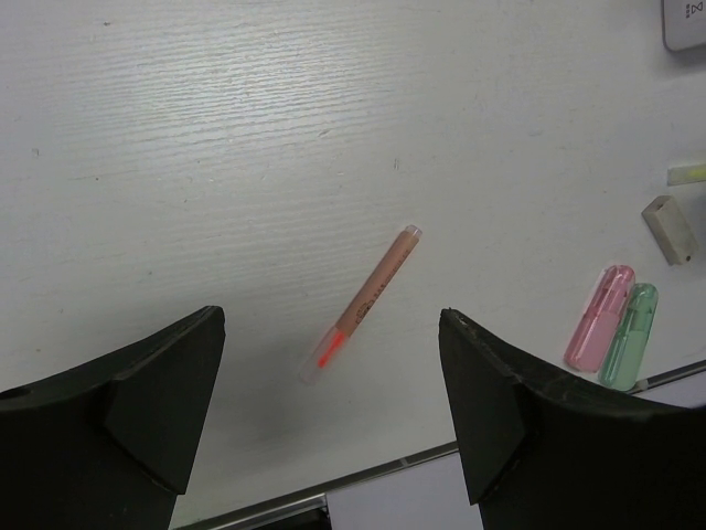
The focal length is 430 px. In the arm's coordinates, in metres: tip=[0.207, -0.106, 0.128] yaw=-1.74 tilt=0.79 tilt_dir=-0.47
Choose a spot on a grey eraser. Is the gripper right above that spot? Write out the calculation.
Grey eraser: pixel (670, 229)
Where the gripper would land: (279, 270)
Gap right in the picture ~ 0.292 m
Gap up in the picture ~ 0.024 m
Picture right, in the arm's axes = (cos(yaw), sin(yaw)) = (cos(-1.74), sin(-1.74)) = (-0.168, -0.986)
Picture up, in the arm's axes = (-sin(yaw), cos(yaw)) = (0.986, -0.168)
Move = gap right * picture right + gap up * picture up = 0.292 * (-0.168, -0.986) + 0.024 * (0.986, -0.168) = (-0.025, -0.292) m
New position = tip + move = (0.207, -0.106) + (-0.025, -0.292) = (0.182, -0.398) m
Distance to move = sqrt((-0.025)**2 + (-0.292)**2) = 0.293 m
Lined up (within 0.02 m)? 0.293 >= 0.02, so no
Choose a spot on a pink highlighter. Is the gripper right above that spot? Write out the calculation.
Pink highlighter: pixel (589, 345)
Where the gripper would land: (279, 270)
Gap right in the picture ~ 0.229 m
Gap up in the picture ~ -0.063 m
Picture right, in the arm's axes = (cos(yaw), sin(yaw)) = (cos(-1.74), sin(-1.74)) = (-0.168, -0.986)
Picture up, in the arm's axes = (-sin(yaw), cos(yaw)) = (0.986, -0.168)
Move = gap right * picture right + gap up * picture up = 0.229 * (-0.168, -0.986) + (-0.063) * (0.986, -0.168) = (-0.101, -0.215) m
New position = tip + move = (0.207, -0.106) + (-0.101, -0.215) = (0.106, -0.321) m
Distance to move = sqrt((-0.101)**2 + (-0.215)**2) = 0.238 m
Lined up (within 0.02 m)? 0.238 >= 0.02, so no
